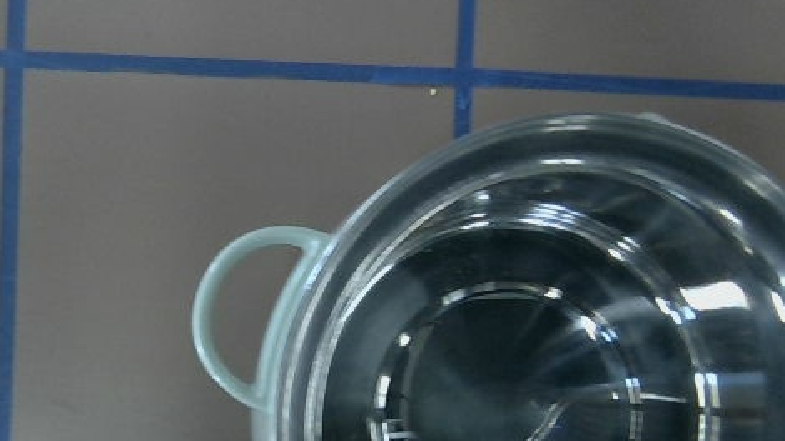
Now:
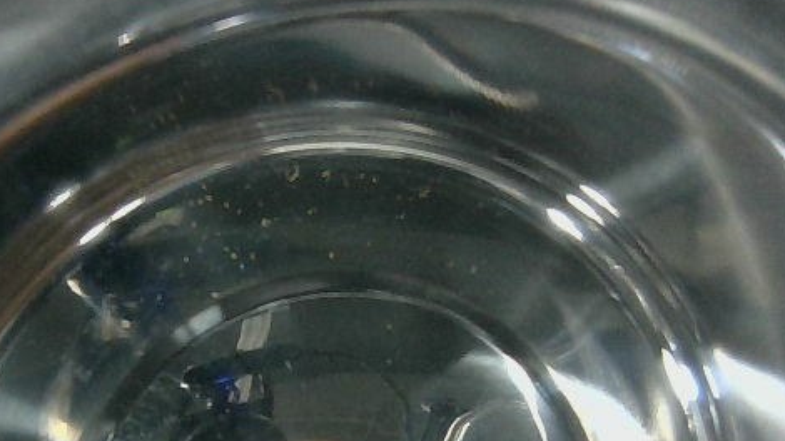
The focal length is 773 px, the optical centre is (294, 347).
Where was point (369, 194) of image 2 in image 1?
[535, 247]
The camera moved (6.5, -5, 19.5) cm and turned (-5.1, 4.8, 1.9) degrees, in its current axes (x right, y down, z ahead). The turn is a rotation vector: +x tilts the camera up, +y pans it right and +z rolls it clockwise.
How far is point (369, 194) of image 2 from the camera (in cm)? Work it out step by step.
In image 1: (535, 247)
Lens distortion: small
Without the rotation = (535, 247) rotated by (5.1, -4.8, -1.9) degrees = (464, 172)
Parallax in x = 464 - 369 = 95 px
Pixels from centre = 464 - 294 = 170 px
Depth = (focal length * move right - pixels from centre * move ahead) / parallax = (773 * 6.5 - 170 * 19.5) / 95 = (5024.5 - 3315) / 95 = 1709.5 / 95 = 18.0 cm
